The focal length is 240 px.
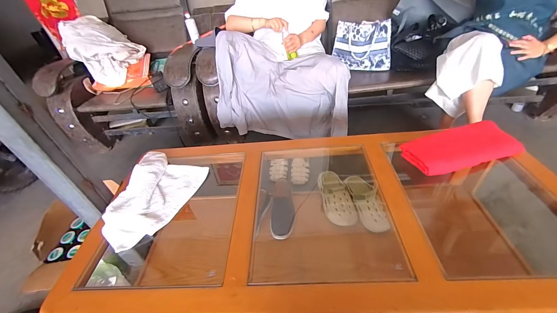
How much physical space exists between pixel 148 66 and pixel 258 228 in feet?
4.294

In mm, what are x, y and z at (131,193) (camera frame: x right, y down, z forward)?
(-427, 106, 703)

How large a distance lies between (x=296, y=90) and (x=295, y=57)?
0.215 meters

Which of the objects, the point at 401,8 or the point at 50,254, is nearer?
the point at 50,254

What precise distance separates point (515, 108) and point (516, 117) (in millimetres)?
51

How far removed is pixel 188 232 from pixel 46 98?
1039 mm

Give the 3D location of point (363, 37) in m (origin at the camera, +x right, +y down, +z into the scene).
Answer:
(0.453, -0.637, 1.301)

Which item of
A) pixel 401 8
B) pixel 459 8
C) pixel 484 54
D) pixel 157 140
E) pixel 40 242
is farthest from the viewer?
pixel 157 140

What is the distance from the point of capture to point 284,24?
3.899ft

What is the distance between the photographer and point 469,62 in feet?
3.120

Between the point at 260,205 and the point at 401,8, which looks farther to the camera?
the point at 401,8

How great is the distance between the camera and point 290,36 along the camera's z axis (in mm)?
1233

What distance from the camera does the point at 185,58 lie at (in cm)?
118.5

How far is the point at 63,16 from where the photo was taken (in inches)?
66.79

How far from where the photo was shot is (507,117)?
59.73 inches

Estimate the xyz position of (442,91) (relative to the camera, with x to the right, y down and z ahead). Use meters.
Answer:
(0.709, -0.283, 1.051)

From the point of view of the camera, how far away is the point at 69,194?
0.694 metres

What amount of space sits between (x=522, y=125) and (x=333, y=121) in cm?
121.2

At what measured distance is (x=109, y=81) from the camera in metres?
1.470

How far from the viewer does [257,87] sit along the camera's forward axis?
1.219m

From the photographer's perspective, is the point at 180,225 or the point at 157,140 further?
the point at 157,140

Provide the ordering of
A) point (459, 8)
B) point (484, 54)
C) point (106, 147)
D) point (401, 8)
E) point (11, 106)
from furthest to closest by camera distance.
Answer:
point (106, 147) → point (401, 8) → point (459, 8) → point (484, 54) → point (11, 106)

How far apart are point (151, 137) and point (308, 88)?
117.2cm
